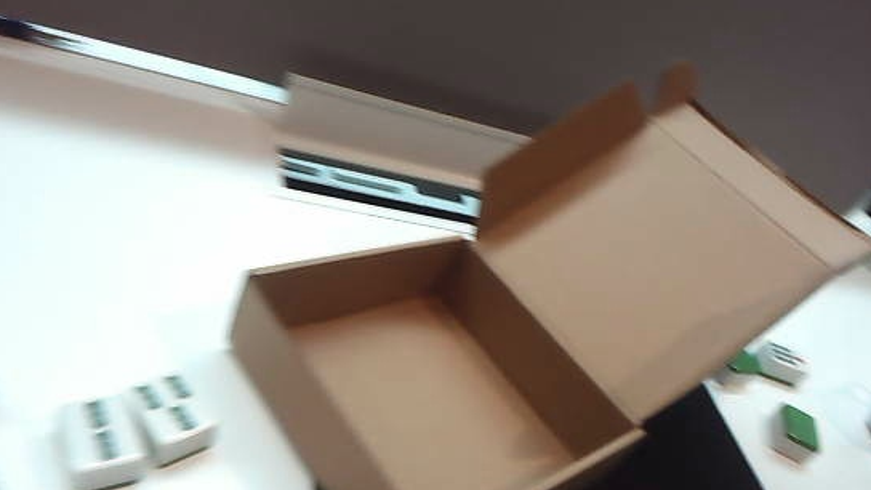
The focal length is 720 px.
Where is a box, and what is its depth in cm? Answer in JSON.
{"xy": [452, 381], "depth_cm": 52.2}
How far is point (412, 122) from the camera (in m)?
0.709
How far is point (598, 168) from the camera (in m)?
0.580
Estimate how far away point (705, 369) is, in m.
0.485
